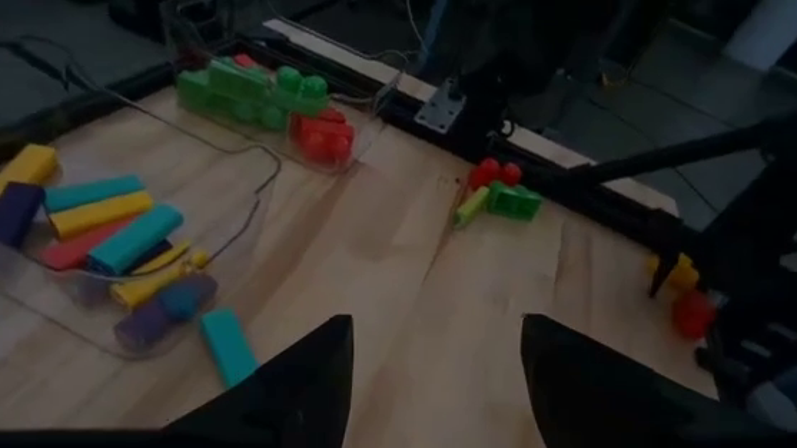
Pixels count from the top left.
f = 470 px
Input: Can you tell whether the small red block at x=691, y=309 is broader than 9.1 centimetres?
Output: no
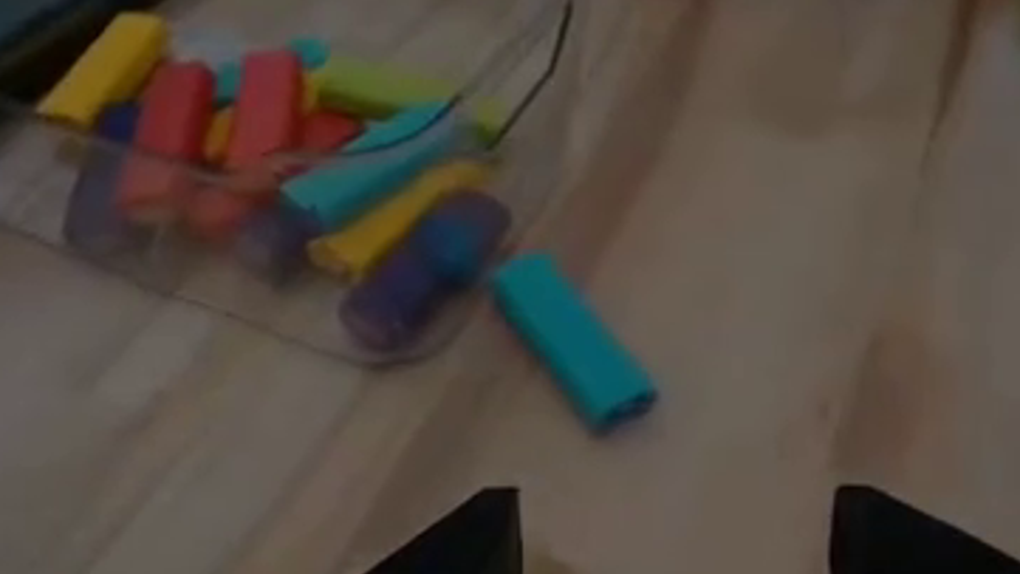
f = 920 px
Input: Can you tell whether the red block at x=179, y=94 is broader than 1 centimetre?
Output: yes
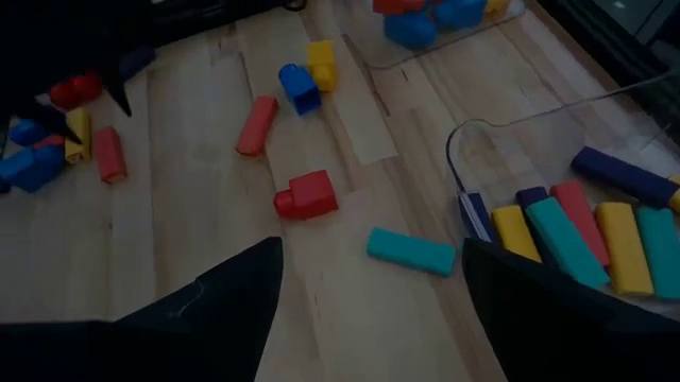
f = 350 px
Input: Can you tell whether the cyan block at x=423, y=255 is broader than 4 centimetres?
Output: no
